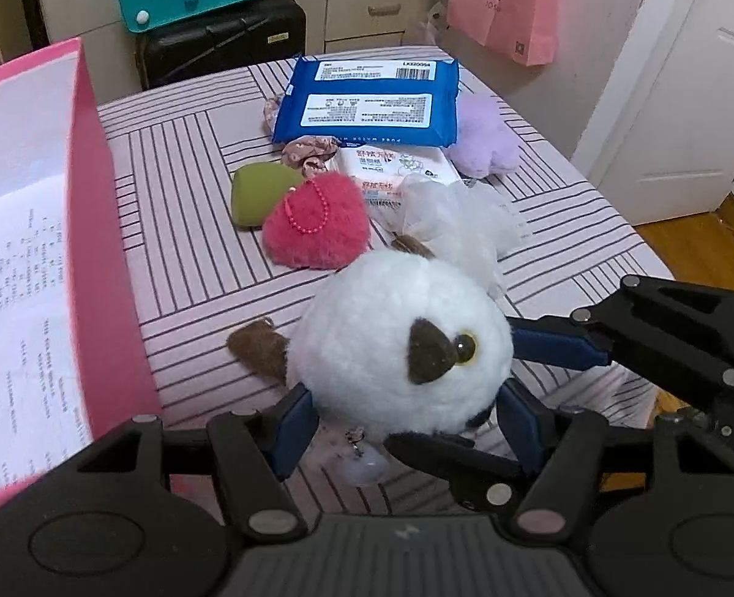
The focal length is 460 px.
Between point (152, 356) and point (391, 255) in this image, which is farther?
point (152, 356)

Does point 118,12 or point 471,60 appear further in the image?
point 471,60

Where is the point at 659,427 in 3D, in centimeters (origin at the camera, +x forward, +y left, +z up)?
(8.4, -6.5, -3.0)

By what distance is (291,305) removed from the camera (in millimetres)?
261

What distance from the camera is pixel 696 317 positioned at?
133 millimetres

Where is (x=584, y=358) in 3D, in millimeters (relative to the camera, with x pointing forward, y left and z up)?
(154, -80, -23)

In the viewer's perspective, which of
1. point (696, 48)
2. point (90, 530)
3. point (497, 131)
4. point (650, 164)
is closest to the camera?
point (90, 530)

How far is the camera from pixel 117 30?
787 millimetres

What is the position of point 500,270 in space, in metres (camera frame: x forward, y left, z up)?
(0.289, -0.087, 0.018)

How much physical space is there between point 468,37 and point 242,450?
1.223 meters

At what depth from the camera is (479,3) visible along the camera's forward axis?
0.876 m

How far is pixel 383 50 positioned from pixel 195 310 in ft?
1.198

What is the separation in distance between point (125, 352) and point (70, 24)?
38.65 inches

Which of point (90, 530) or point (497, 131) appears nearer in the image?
point (90, 530)

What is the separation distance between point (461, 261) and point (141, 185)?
23.6 cm

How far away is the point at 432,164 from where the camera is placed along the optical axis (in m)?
0.311

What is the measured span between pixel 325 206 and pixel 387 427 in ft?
0.509

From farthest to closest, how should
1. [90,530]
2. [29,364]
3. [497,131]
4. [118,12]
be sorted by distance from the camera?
[118,12] → [497,131] → [29,364] → [90,530]

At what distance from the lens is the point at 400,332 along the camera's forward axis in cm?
13.0

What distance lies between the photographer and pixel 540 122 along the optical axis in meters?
0.962

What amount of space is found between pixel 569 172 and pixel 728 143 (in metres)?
1.207

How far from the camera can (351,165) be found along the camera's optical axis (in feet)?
0.962

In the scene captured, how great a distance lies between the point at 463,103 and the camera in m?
0.335
